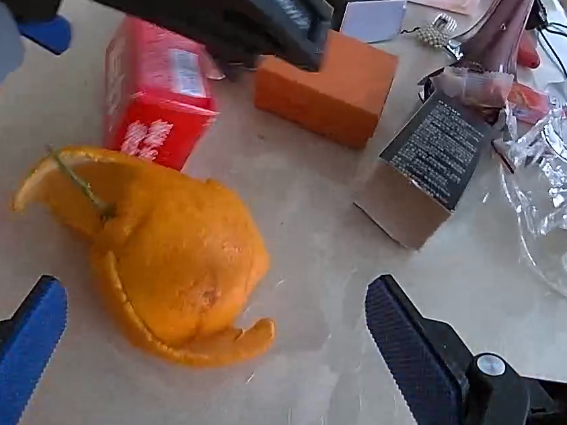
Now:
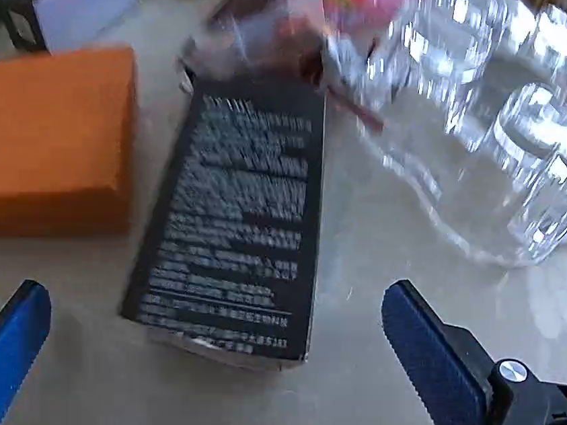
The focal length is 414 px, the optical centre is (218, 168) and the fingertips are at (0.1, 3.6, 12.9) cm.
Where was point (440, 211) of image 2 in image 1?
[527, 238]
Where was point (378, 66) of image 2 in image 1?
[524, 140]
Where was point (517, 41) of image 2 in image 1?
out of view
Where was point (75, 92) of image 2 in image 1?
[362, 61]
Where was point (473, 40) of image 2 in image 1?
out of view
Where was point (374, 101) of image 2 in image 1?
[515, 158]
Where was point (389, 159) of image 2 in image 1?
[510, 195]
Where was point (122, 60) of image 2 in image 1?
[391, 60]
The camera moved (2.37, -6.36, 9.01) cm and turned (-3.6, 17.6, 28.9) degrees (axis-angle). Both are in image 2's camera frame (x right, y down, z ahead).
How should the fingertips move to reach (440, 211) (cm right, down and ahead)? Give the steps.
In image 1: (527, 238)
Lens distortion: too large to triangulate
Depth by eye ≈ 13.8 cm
Right of the camera ≈ 8.3 cm
Down from the camera ≈ 1.6 cm
Offset = (right, down, depth) − fingertips = (8.3, 1.6, 13.8) − (0.1, 3.6, 12.9) = (8.2, -2.0, 0.9) cm
Between the fingers? no
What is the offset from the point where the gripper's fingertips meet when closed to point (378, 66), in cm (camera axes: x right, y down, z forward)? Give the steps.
In image 1: (524, 140)
Lens distortion: too large to triangulate
Depth by eye ≈ 15.1 cm
Right of the camera ≈ 6.3 cm
Down from the camera ≈ -4.0 cm
Offset = (right, down, depth) − fingertips = (6.3, -4.0, 15.1) − (0.1, 3.6, 12.9) = (6.2, -7.6, 2.2) cm
Between the fingers? no
